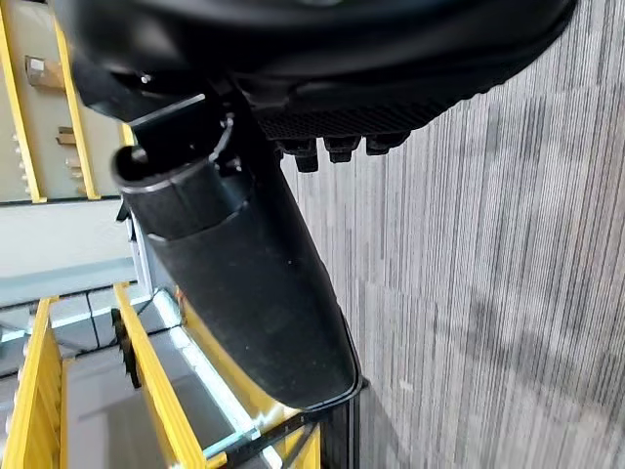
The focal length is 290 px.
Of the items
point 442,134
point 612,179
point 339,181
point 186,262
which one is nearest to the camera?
point 186,262

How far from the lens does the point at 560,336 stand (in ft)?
1.805

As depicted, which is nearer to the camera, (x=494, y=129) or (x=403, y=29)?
(x=403, y=29)

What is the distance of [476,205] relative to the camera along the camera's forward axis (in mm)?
637

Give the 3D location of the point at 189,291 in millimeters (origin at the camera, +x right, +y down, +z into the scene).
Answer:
(-28, 11, 68)

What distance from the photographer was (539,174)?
1.774ft

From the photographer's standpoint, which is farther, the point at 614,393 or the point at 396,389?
the point at 396,389

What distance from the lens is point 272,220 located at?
64 millimetres

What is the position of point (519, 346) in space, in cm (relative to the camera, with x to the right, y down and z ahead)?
(42.8, 21.2, 60.8)

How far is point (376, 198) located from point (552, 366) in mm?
549

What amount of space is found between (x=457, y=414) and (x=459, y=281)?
342mm

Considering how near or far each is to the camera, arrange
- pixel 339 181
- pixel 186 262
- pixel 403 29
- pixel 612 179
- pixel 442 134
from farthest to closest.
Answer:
pixel 339 181
pixel 442 134
pixel 612 179
pixel 186 262
pixel 403 29

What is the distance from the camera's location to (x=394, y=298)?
2.800 feet

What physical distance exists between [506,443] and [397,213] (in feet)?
1.908

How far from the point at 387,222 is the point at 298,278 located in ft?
2.644

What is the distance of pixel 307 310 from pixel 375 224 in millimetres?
835

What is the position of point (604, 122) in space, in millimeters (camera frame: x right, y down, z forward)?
(463, -190, 461)

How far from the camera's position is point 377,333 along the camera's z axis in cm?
92.4

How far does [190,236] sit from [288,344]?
0.120 feet

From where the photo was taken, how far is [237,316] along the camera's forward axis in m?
0.070

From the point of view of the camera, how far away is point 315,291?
0.075 meters

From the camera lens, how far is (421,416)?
2.706ft

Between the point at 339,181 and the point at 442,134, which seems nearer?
the point at 442,134
